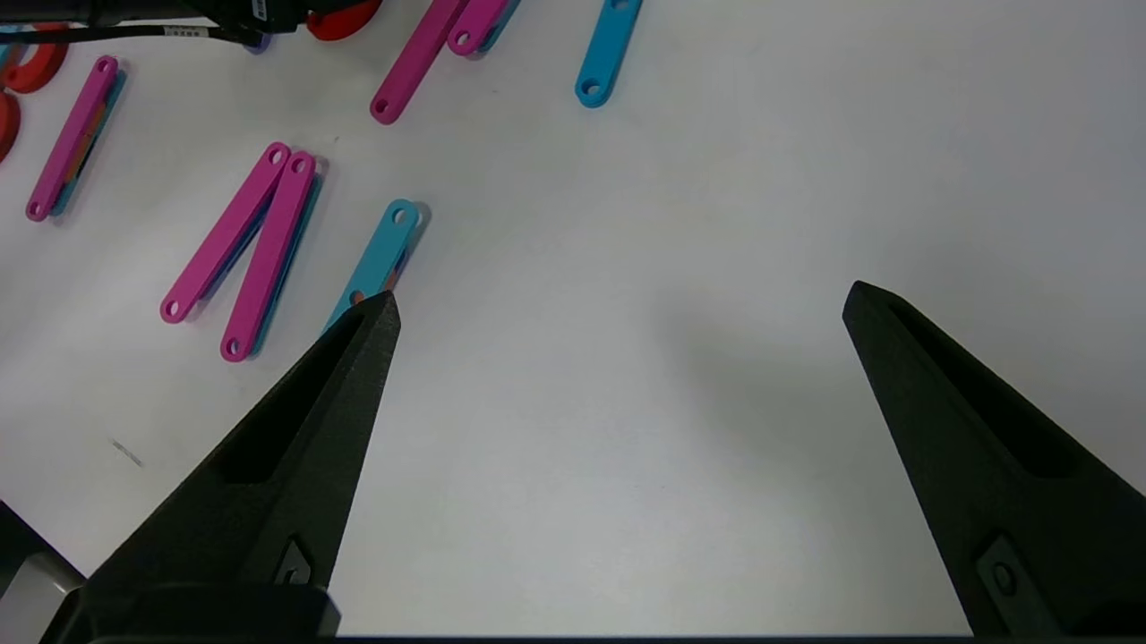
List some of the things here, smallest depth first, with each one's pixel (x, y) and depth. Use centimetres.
blue plastic strip: [597, 77], 30.0 cm
blue plastic strip: [383, 253], 31.3 cm
pink plastic strip: [276, 238], 33.7 cm
pink plastic strip: [418, 55], 33.7 cm
pink plastic strip: [225, 237], 35.1 cm
pink plastic strip: [47, 190], 41.0 cm
red plastic ring: [47, 60], 44.8 cm

